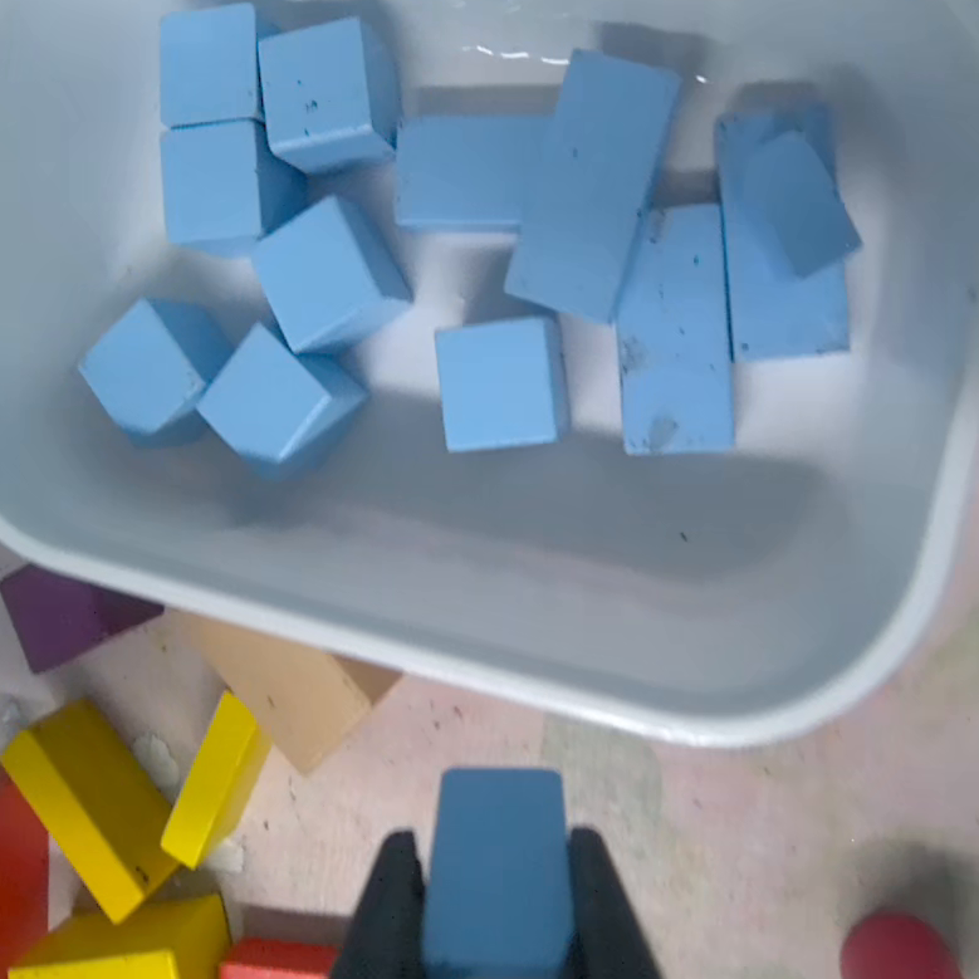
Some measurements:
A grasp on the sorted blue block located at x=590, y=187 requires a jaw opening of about 3.1 centimeters.
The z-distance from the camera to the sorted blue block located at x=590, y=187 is 21.6 centimeters.
